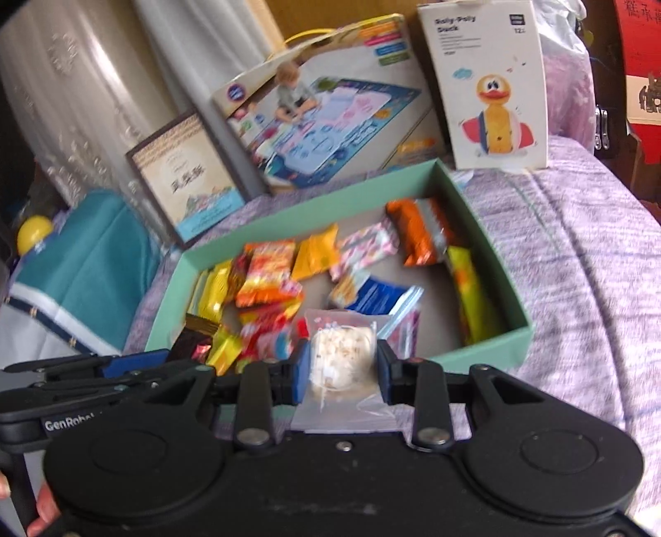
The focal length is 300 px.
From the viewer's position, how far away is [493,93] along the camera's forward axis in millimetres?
296

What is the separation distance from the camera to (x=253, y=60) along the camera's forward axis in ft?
1.27

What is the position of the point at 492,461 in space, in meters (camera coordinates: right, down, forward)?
(0.028, 0.035, 0.044)

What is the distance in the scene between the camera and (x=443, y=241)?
0.29m

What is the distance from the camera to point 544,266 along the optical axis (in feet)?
0.82

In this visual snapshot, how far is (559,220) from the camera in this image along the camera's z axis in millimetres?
273

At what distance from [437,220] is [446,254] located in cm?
5.5

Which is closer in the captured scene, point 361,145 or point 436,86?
point 436,86

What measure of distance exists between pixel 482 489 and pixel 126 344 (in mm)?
553

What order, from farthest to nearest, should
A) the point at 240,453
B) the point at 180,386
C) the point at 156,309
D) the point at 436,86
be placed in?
the point at 156,309
the point at 436,86
the point at 180,386
the point at 240,453

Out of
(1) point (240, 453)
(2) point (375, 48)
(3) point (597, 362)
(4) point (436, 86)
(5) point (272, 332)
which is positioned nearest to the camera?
(1) point (240, 453)

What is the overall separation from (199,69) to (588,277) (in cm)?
59.7

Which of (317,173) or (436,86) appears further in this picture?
(317,173)

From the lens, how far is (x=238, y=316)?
14.08 inches

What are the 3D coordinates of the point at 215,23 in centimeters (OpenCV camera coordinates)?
(-19.4, -37.7, 32.1)

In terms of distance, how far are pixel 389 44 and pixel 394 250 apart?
11.07 inches

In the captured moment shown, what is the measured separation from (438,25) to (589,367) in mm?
370

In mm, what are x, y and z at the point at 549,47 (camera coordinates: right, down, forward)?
(333, -361, 305)

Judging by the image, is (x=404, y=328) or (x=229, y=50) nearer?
(x=404, y=328)

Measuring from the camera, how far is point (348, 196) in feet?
1.20

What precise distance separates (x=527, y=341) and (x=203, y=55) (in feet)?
1.84

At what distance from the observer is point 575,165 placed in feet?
1.11

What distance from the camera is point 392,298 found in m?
0.26
